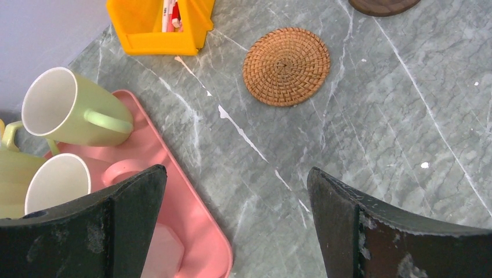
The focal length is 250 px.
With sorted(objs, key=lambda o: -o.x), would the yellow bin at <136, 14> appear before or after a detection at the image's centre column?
After
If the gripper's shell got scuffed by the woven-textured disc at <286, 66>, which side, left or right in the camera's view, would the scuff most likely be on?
Right
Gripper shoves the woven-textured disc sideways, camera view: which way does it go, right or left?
Right
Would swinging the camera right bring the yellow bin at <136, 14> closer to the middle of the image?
No
